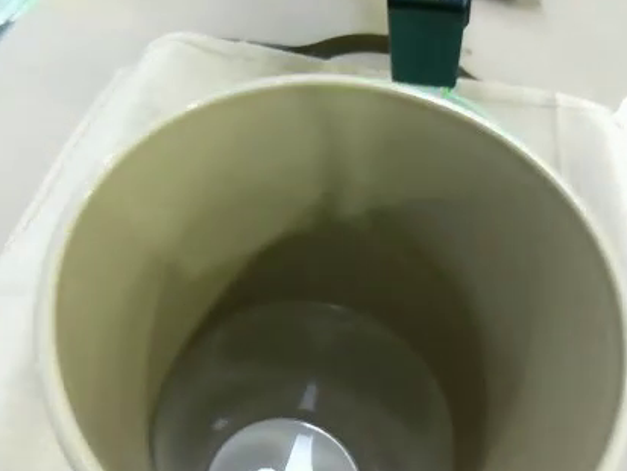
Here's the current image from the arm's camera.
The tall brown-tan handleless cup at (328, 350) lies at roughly 156 millimetres from the camera.
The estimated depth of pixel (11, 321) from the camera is 232 millimetres.
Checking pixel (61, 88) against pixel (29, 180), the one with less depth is pixel (29, 180).
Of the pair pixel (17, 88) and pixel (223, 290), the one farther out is pixel (17, 88).
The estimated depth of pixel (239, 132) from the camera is 110 millimetres.
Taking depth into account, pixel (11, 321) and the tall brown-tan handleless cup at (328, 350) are 167 millimetres apart.
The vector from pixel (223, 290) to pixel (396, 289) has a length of 45 millimetres.
